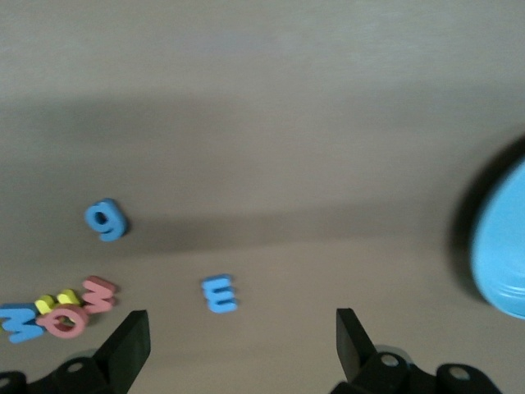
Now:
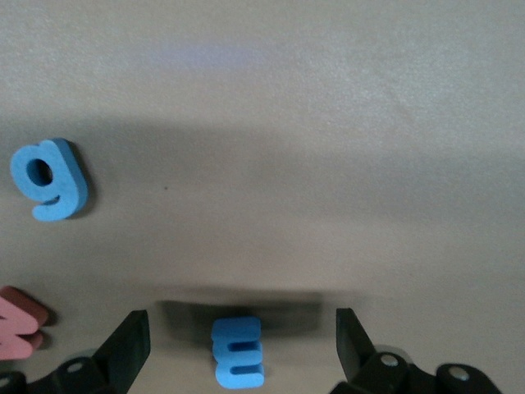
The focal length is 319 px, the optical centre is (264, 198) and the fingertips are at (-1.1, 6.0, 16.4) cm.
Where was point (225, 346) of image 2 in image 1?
[211, 291]
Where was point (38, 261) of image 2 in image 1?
[105, 260]
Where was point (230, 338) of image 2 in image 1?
[213, 286]
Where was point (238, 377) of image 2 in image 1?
[221, 306]
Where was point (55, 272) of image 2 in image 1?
[115, 265]
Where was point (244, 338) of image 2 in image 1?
[221, 285]
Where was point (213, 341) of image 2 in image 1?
[204, 289]
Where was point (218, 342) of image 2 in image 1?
[207, 289]
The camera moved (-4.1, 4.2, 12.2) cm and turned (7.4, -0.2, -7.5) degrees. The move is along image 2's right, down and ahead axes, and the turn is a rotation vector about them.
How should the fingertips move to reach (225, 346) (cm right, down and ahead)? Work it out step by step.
Match in image 1: (211, 291)
Lens distortion: small, but the shift is too small to rely on once the turn is undone
Depth by eye: about 15.2 cm
Right of the camera = (x - centre x) * depth / focal length = (225 - 264) * 15.2 / 319 = -1.9 cm
Down from the camera = (y - centre y) * depth / focal length = (346 - 198) * 15.2 / 319 = 7.1 cm
From the fingertips = (right, down, depth) - fingertips = (-1.9, 7.1, 15.2) - (-1.1, 6.0, 16.4) = (-0.8, 1.1, -1.2) cm
Between the fingers? maybe
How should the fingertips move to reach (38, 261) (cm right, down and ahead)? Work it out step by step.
Match in image 1: (105, 260)
Lens distortion: small
Without the rotation = (105, 260) rotated by (-7.4, 0.2, 7.5) degrees = (92, 282)
Parallax in x = 92 - 38 = 54 px
Pixels from centre = 92 - 264 = -172 px
Depth = (focal length * move right - pixels from centre * move ahead) / parallax = (319 * (-4.1) - (-172) * 12.2) / 54 = (-1307.9 - (-2098.4)) / 54 = 790.5 / 54 = 14.6 cm
Right of the camera: about -10.5 cm
Down from the camera: about 2.9 cm
From the fingertips = (right, down, depth) - fingertips = (-10.5, 2.9, 14.6) - (-1.1, 6.0, 16.4) = (-9.4, -3.1, -1.8) cm
Between the fingers? no
